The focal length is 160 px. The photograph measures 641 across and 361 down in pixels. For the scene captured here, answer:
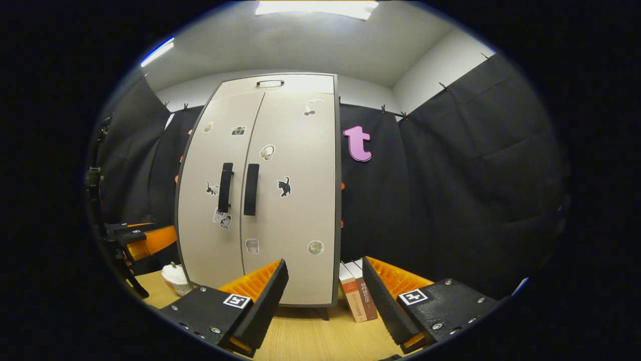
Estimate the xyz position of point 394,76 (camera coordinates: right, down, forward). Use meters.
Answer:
(0.989, -1.649, 1.520)

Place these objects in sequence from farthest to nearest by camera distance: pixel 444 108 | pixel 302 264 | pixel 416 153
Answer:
pixel 416 153 → pixel 444 108 → pixel 302 264

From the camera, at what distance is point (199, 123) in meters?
0.430

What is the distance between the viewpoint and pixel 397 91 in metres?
1.628

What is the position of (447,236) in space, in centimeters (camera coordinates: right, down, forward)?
(68.5, 32.3, 62.8)

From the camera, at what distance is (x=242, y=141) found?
441 millimetres

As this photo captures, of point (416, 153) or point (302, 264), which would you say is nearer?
point (302, 264)

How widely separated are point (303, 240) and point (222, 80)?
2.818 feet

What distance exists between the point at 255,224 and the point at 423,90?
1930 mm

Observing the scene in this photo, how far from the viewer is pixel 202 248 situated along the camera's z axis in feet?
1.180

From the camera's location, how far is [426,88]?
1.102 metres

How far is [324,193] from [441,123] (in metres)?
0.897

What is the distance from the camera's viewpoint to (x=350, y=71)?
156.9cm

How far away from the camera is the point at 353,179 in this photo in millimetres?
976

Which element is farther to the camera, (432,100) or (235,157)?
(432,100)

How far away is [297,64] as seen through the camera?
4.717 ft

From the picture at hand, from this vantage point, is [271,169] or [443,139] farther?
[443,139]

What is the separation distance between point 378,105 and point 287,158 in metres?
1.720

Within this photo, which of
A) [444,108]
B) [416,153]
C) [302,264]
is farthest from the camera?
[416,153]

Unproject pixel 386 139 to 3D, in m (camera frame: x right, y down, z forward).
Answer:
(0.470, -0.368, 1.053)

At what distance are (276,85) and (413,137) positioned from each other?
958 millimetres

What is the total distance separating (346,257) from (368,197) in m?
0.444

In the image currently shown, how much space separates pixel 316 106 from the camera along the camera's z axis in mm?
497
